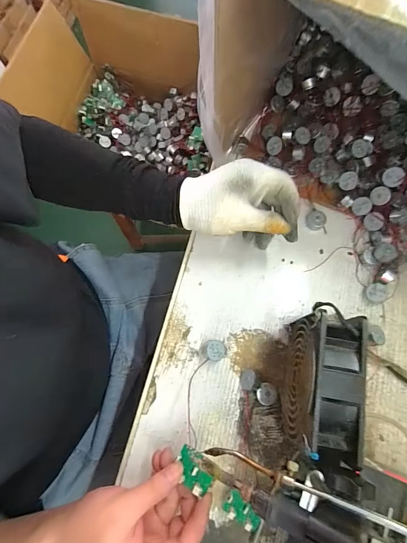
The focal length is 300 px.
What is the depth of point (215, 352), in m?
0.341
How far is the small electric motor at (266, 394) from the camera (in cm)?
34.2
